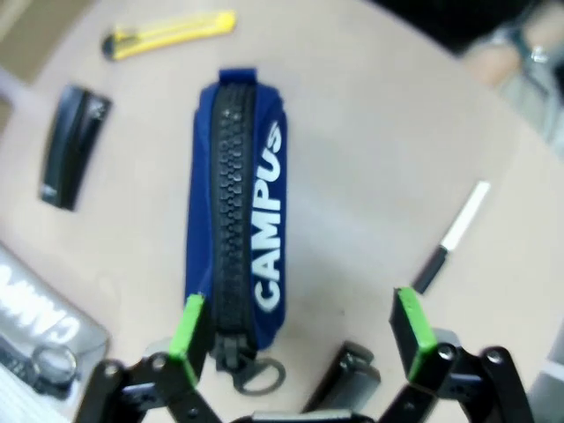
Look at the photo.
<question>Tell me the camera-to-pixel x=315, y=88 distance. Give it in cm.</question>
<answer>~29.1cm</answer>
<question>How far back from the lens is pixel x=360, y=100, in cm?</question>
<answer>~29.3cm</answer>
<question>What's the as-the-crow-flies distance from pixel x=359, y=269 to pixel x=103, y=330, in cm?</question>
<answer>~25.4cm</answer>
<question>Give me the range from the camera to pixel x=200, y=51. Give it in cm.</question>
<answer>~28.7cm</answer>
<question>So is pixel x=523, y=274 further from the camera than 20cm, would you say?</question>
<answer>Yes</answer>
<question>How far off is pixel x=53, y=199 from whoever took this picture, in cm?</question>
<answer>~24.1cm</answer>
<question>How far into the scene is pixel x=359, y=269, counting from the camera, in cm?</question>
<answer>~28.3cm</answer>
